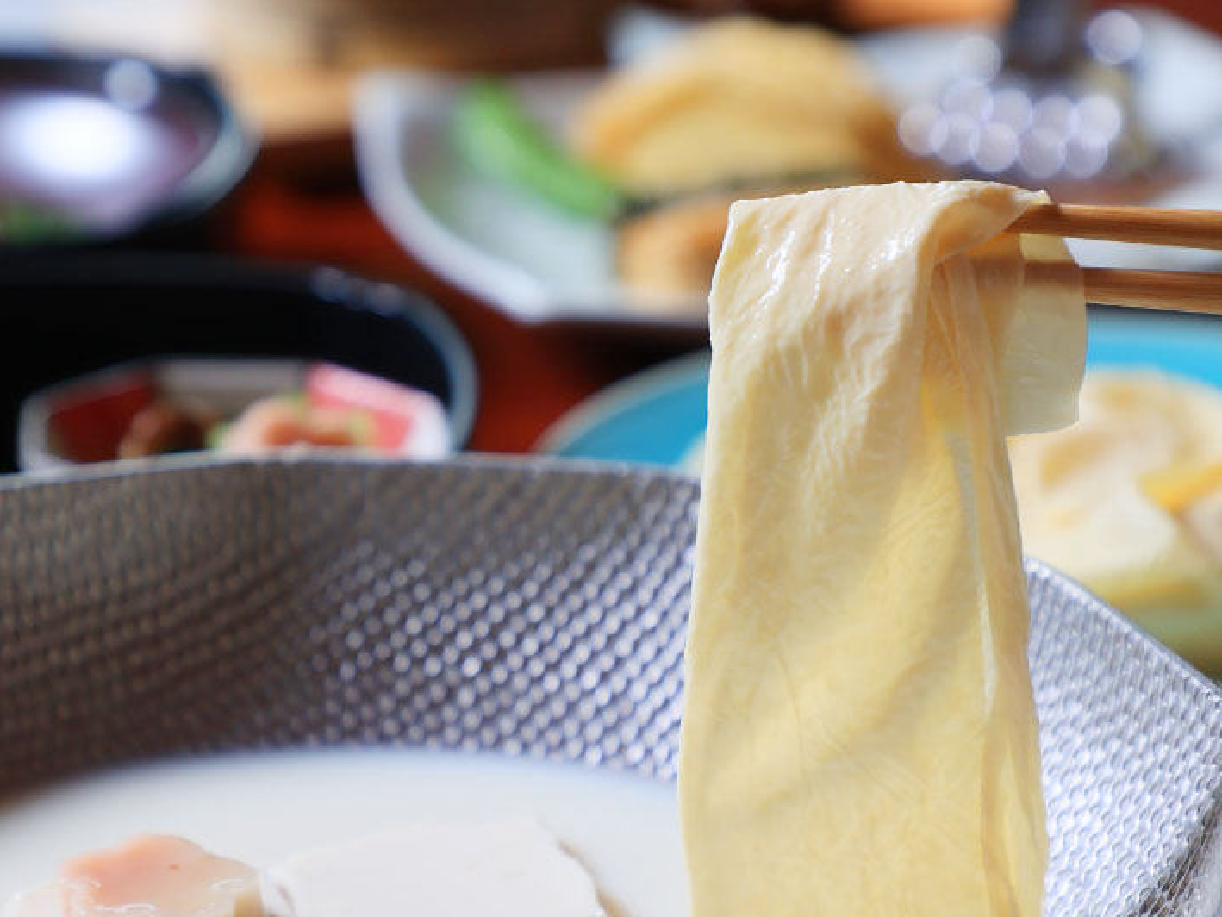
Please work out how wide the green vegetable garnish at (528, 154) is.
0.018m.

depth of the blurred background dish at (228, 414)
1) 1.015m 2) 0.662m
2) 0.662m

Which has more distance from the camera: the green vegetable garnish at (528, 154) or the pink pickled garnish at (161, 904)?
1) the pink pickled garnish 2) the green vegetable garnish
2) the green vegetable garnish

